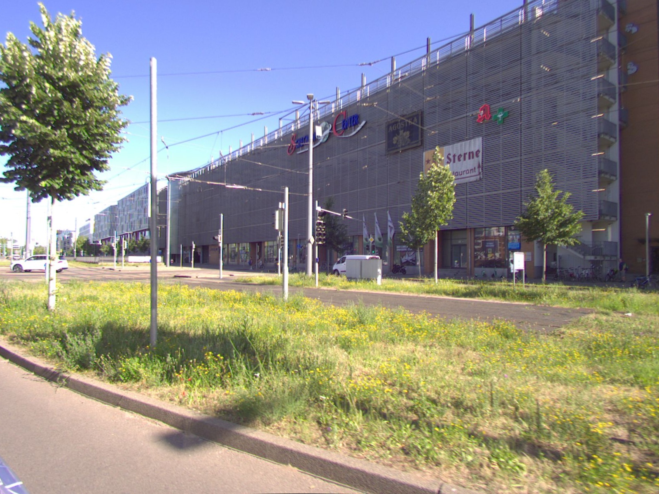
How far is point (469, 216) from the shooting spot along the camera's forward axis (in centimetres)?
4116

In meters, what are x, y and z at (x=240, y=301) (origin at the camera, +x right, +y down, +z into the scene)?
(-2.76, 1.65, 12.53)

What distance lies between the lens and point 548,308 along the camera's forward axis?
45.8 feet

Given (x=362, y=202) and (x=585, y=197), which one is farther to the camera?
(x=362, y=202)

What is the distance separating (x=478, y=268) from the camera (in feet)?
132

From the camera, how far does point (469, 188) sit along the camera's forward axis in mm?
40722

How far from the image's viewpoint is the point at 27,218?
4641 centimetres

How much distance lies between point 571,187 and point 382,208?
66.2 ft

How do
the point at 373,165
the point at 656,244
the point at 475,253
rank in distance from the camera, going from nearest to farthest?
the point at 656,244 < the point at 475,253 < the point at 373,165

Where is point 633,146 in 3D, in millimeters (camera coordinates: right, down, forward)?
(25165, -8078, 35602)

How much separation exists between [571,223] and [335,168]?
1401 inches

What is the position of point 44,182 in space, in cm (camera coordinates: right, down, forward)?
(-614, -134, 851)

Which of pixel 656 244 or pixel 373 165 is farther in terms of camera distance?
pixel 373 165

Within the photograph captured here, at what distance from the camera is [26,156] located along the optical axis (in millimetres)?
8345

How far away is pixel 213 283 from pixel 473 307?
18482 mm

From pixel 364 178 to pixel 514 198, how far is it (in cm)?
2009

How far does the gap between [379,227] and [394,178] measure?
6.04 meters

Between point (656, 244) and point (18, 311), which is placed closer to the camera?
point (18, 311)

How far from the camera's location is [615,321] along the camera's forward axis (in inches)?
453

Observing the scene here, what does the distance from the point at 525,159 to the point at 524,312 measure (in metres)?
27.2

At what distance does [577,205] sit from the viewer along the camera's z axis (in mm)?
33245

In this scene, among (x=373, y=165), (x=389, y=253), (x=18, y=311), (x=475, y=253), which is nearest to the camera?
(x=18, y=311)

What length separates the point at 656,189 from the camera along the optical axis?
113 ft
